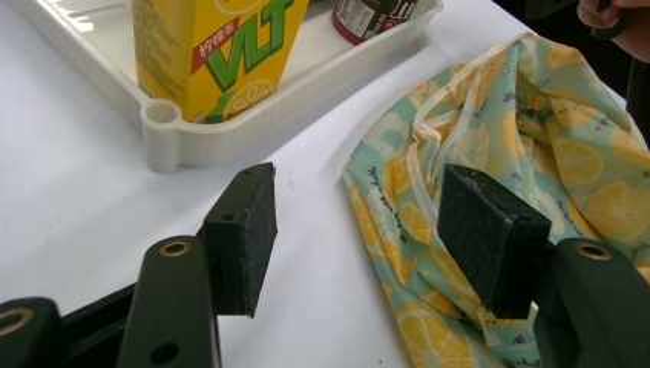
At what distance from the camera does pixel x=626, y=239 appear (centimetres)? 25.7 centimetres
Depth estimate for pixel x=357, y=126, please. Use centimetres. 24.5 centimetres
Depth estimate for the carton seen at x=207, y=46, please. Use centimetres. 13.3 centimetres
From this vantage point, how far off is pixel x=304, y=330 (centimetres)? 15.7 centimetres
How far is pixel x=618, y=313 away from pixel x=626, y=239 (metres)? 0.279 metres
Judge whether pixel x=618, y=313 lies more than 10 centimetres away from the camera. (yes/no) No
